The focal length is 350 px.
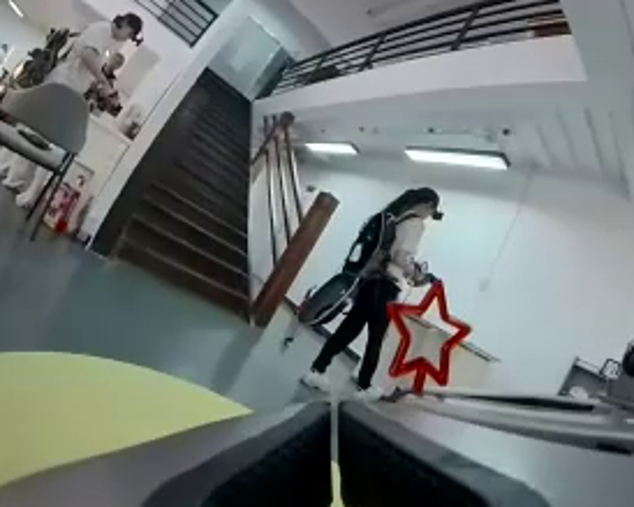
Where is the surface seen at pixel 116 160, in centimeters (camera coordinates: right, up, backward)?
(-133.2, 60.2, -210.1)

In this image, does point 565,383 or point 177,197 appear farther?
point 177,197

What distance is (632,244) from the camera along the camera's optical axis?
2043 mm

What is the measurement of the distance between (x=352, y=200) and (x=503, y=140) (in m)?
2.179

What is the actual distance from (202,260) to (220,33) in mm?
1801

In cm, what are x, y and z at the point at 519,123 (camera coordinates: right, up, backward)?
(169.1, 107.6, -254.2)

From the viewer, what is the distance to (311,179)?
541.1cm

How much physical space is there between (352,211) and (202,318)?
273.1 cm

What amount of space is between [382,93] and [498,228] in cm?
163.3

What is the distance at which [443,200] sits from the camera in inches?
139.56

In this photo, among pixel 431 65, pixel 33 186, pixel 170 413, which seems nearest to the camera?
pixel 170 413

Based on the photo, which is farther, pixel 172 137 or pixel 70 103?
pixel 172 137

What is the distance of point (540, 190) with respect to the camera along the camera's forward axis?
2.785m

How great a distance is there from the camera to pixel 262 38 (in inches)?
273.47

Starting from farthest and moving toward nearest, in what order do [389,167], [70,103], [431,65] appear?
1. [389,167]
2. [431,65]
3. [70,103]

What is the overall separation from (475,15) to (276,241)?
9.436 ft

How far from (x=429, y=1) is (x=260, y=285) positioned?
567.7cm

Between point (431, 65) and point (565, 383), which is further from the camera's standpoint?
point (431, 65)

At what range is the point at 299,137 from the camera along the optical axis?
5.213 metres

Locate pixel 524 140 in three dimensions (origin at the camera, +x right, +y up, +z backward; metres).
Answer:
(1.820, 0.988, -2.689)

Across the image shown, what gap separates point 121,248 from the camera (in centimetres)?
224.9

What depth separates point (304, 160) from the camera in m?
5.487

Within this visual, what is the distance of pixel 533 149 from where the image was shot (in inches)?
107.66
